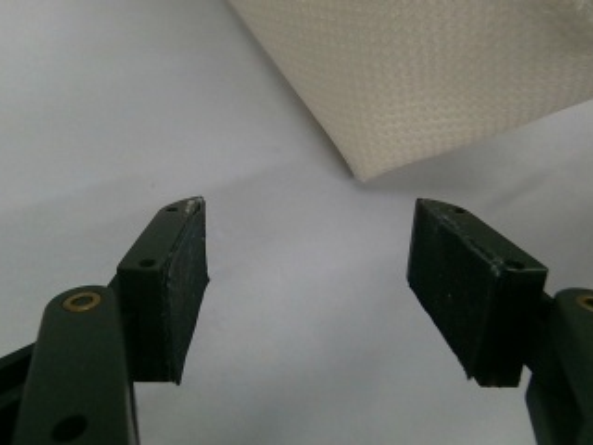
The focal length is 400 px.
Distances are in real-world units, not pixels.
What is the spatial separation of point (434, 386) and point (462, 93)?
115 mm

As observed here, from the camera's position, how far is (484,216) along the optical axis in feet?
0.712

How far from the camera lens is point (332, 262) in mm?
167

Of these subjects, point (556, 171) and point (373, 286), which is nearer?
point (373, 286)

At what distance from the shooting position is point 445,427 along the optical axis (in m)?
0.160

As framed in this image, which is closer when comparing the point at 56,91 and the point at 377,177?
the point at 56,91

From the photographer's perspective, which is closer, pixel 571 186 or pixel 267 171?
pixel 267 171

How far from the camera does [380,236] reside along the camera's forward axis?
0.183m

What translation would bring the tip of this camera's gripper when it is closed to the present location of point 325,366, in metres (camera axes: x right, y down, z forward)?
(0.008, 0.051, 0.036)

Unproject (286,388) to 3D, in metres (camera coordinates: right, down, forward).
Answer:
(-0.004, 0.057, 0.139)

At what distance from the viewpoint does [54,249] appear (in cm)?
12.4

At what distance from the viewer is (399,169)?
205 millimetres

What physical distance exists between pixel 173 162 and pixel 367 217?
8.8cm

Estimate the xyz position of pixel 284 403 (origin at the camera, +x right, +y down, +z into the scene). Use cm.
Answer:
(-0.4, 6.2, 13.7)

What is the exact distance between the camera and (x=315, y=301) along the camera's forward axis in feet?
0.515

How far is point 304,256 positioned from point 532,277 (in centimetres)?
9.9

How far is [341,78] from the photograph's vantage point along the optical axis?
167 millimetres

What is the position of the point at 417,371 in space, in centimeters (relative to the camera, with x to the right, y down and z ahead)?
(4.8, 6.0, 16.4)

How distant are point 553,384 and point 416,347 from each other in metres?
0.104

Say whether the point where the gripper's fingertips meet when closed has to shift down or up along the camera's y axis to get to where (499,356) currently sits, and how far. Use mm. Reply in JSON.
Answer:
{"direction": "down", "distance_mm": 22}

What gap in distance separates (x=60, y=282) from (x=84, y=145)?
0.171 ft

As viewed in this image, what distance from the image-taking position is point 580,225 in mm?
249

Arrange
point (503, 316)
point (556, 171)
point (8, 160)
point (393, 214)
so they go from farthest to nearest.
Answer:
point (556, 171) > point (393, 214) > point (8, 160) > point (503, 316)

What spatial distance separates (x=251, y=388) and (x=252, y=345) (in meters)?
0.014

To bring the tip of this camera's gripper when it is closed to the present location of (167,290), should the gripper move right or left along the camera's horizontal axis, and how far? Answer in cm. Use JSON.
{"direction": "left", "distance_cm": 2.2}

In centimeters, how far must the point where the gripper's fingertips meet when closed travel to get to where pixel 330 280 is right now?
5.7

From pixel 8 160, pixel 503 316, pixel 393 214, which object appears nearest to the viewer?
pixel 503 316
